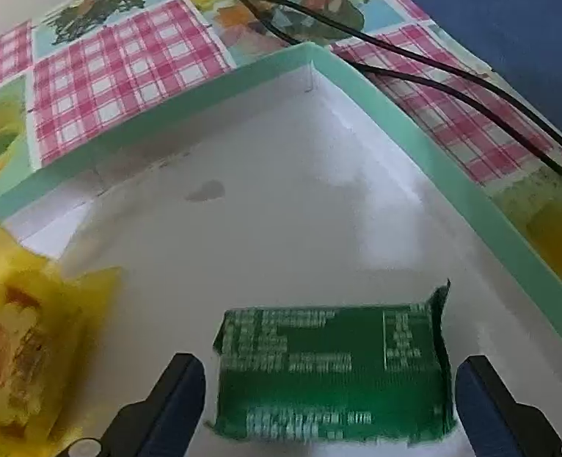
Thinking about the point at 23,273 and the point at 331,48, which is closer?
the point at 23,273

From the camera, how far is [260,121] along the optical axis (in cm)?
22.3

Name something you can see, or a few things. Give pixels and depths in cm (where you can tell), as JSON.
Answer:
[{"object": "green snack packet", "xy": [333, 372], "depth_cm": 12.9}, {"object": "yellow snack packet", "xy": [21, 361], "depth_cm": 12.7}, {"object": "black cable", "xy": [538, 120]}]

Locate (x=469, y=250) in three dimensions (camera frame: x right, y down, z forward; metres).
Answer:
(0.074, 0.008, 0.168)

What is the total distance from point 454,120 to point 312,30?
4.20 inches

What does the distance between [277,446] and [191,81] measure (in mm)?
195

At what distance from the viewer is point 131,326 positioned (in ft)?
0.57

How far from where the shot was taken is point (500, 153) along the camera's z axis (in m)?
0.20

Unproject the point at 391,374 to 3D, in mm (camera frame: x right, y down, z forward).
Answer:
(32, 44, 127)

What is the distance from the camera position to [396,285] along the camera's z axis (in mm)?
169

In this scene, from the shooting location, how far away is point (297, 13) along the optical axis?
0.27 m

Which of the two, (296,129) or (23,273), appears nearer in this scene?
(23,273)

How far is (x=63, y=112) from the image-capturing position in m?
0.25

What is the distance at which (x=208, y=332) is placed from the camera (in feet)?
0.55

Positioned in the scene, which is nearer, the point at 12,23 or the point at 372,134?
the point at 372,134

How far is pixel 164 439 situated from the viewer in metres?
0.08

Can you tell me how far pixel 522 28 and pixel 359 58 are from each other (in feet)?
0.41

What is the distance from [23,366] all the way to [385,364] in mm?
117
